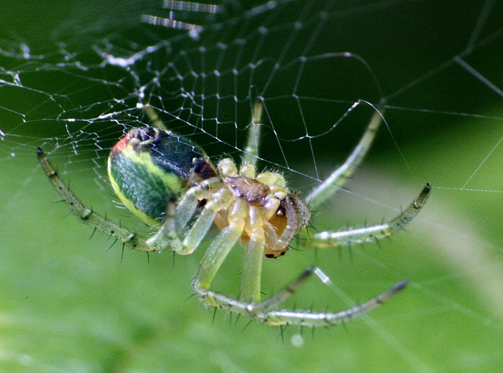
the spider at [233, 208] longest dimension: 1.4 cm.
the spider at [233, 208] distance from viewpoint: 2.2 cm.
